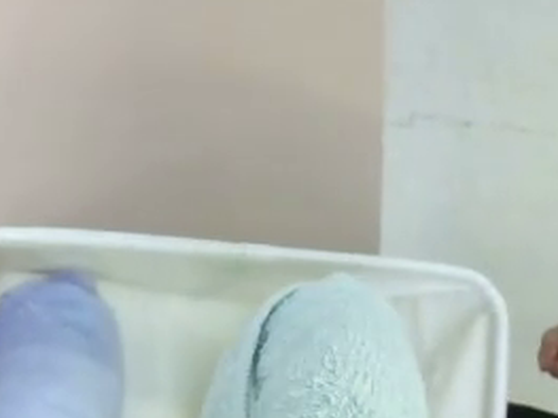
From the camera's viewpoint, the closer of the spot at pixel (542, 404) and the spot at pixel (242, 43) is the spot at pixel (242, 43).
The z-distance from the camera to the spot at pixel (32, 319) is 0.406 meters.
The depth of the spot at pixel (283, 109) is 0.514 meters.
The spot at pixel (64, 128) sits 0.473 meters from the camera.
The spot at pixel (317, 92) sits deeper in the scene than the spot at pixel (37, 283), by 0.090 meters.
